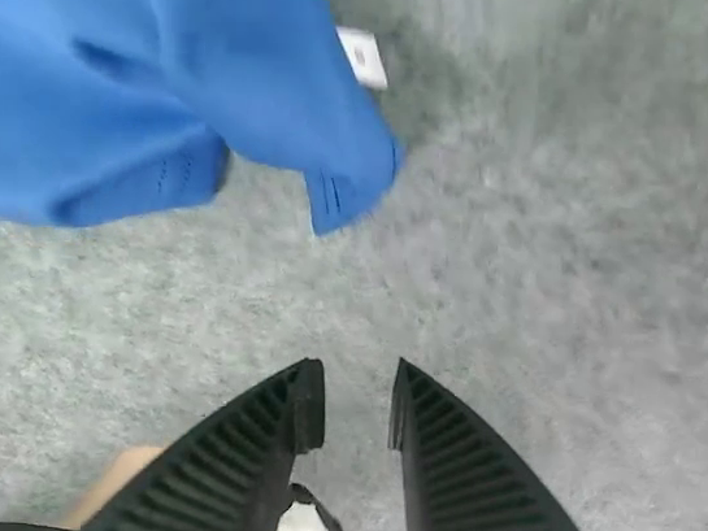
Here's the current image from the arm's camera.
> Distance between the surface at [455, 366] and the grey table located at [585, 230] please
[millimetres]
Around 72 millimetres.
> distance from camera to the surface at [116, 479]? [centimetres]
Around 26.6 centimetres.
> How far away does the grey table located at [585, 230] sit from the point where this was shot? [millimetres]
Around 206 millimetres.
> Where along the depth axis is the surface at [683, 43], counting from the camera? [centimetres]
Around 18.0 centimetres.
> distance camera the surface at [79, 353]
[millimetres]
Around 237 millimetres.
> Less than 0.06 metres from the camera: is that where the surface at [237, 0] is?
Nope.
